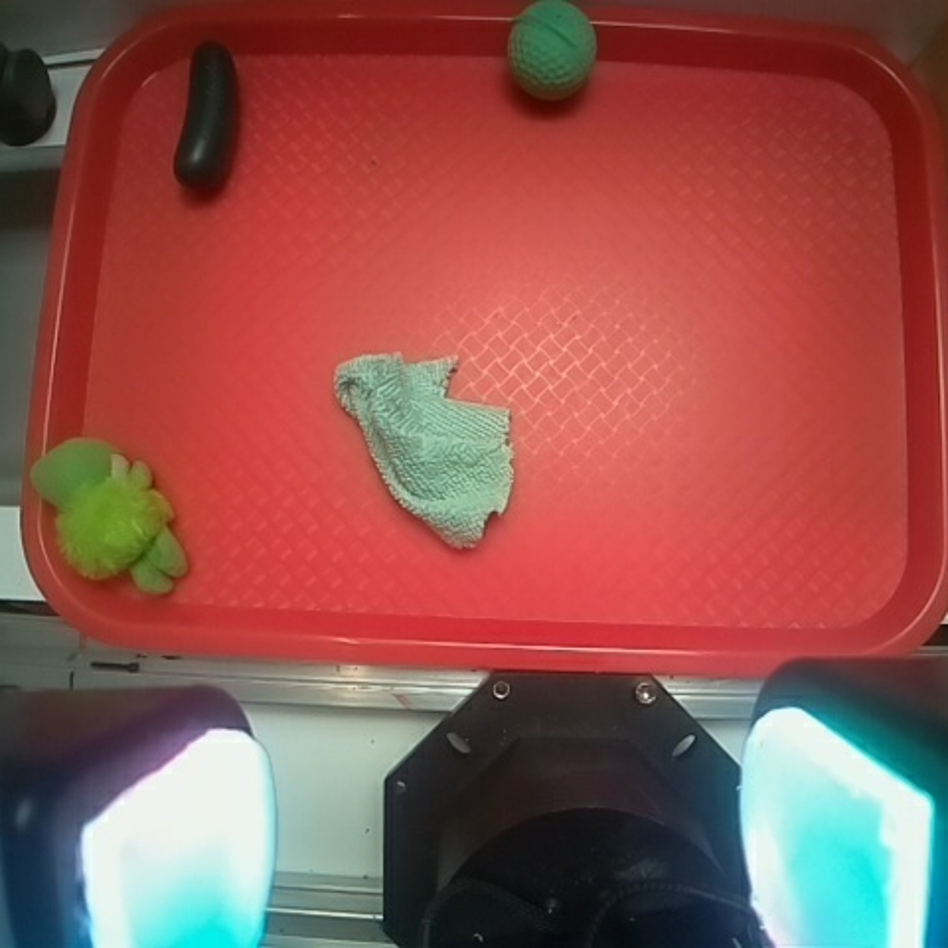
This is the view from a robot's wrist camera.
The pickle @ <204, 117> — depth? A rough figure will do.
Around 0.30 m.
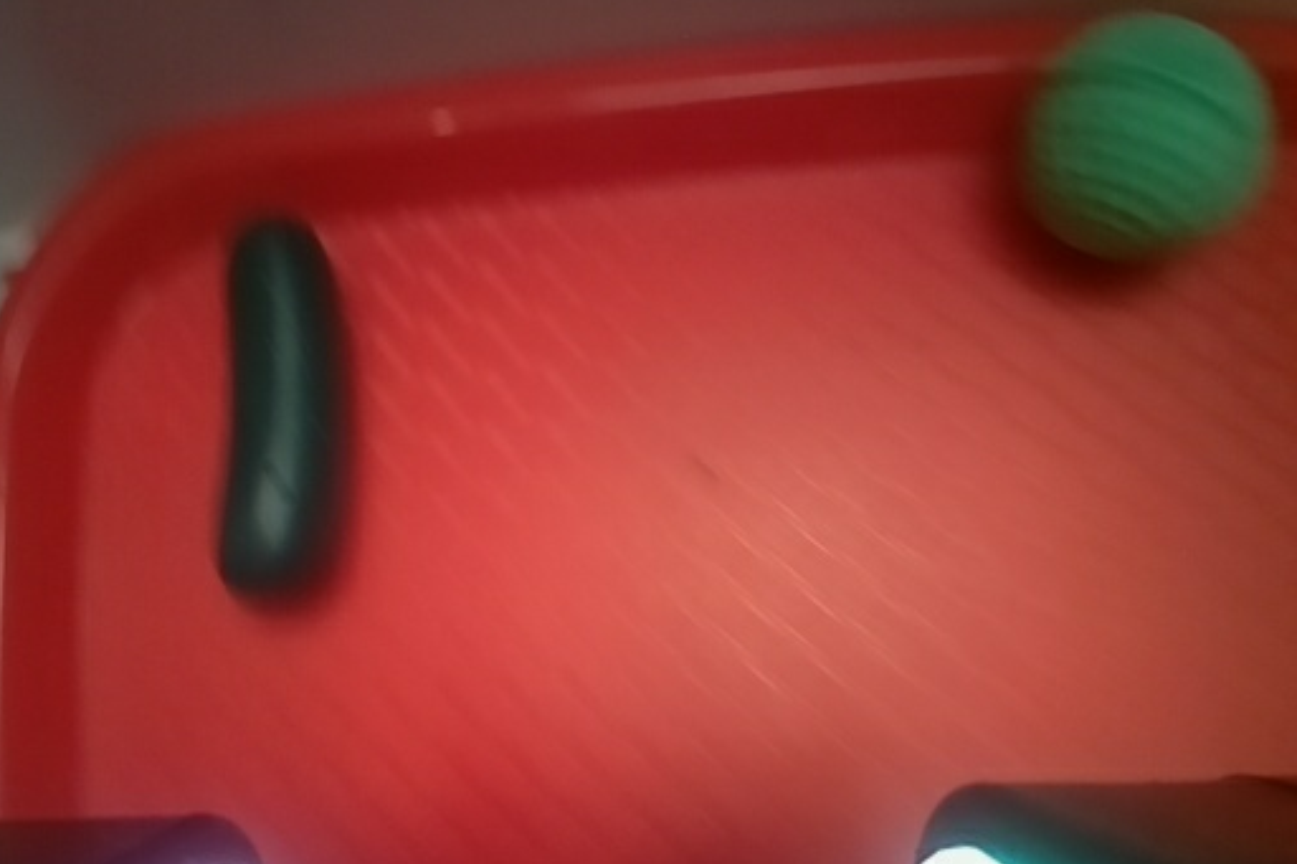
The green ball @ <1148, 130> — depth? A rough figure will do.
Around 0.13 m.
